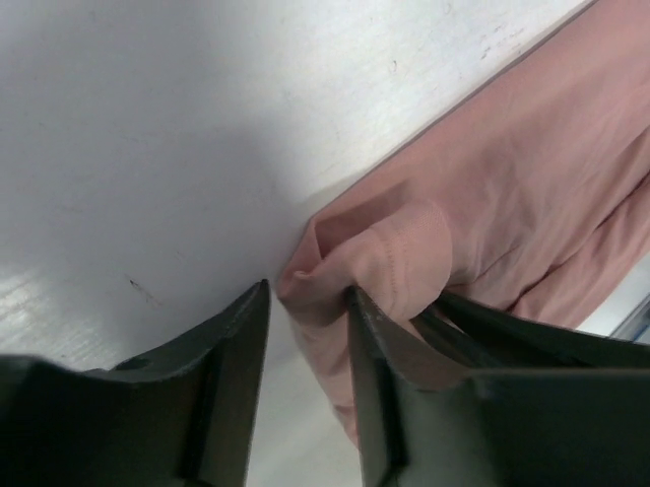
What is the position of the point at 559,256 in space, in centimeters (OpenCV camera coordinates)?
(16.3, 0.7, 27.3)

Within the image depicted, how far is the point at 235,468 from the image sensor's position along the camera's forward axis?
3.80 inches

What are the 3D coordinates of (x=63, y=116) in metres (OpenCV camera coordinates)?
(-0.064, -0.032, 0.097)

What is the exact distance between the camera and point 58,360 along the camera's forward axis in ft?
0.395

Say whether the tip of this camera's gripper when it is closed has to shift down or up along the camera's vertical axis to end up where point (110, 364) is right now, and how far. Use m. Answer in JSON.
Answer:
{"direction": "down", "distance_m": 0.022}

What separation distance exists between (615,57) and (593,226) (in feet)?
0.388

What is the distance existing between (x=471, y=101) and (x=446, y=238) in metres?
0.061

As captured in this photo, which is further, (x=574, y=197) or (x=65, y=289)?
(x=574, y=197)

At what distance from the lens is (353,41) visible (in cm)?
13.1

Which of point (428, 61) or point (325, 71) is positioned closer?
point (325, 71)

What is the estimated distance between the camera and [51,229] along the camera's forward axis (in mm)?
105

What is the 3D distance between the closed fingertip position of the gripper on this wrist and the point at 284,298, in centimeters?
1.0

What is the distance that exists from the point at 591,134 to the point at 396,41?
0.495 ft

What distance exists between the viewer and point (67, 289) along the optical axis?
0.373 ft

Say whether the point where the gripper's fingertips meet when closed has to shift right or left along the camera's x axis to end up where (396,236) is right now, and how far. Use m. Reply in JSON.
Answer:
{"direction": "right", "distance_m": 0.033}

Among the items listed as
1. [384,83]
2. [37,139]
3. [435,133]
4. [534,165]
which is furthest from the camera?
[534,165]

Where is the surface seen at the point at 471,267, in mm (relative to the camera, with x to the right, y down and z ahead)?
(75, 11, 202)

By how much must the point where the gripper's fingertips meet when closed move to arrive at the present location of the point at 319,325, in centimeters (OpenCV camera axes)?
(0.4, 1.5, 1.3)

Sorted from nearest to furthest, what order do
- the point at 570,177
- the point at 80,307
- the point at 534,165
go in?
the point at 80,307, the point at 534,165, the point at 570,177

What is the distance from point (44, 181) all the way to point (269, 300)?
77 mm

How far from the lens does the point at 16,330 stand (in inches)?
4.36

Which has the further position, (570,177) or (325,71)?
(570,177)

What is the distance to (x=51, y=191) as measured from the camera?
0.334 feet

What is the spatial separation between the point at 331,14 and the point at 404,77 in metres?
0.039

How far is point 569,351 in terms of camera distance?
142 mm

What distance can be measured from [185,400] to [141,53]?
0.086m

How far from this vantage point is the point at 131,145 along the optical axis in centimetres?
10.7
